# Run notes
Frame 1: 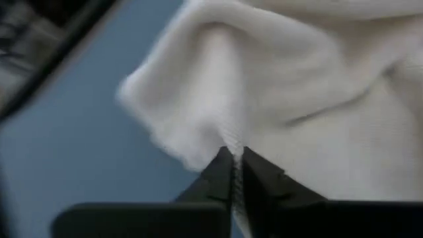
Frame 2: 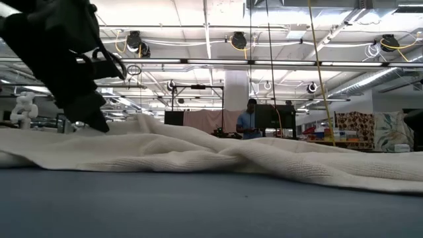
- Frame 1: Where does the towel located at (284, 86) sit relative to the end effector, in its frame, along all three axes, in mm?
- right 38 mm; up 27 mm; forward 49 mm
